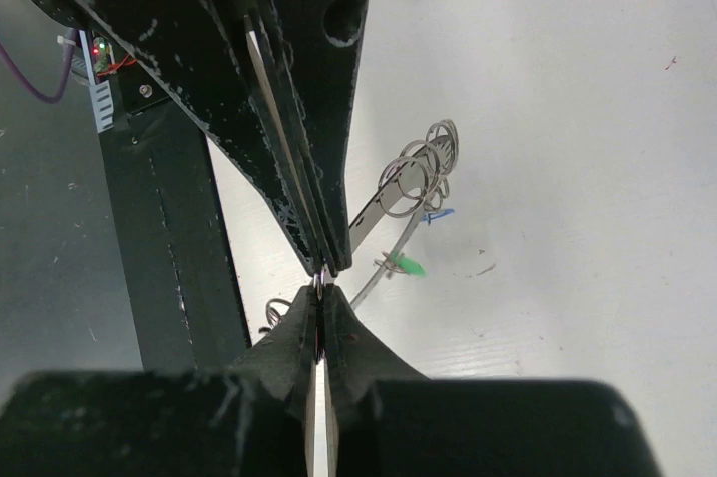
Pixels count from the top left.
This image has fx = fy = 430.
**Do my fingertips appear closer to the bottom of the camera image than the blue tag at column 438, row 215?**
yes

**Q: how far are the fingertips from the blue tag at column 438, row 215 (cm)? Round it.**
26 cm

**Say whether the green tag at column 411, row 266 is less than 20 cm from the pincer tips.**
no

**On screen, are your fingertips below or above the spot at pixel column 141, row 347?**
above

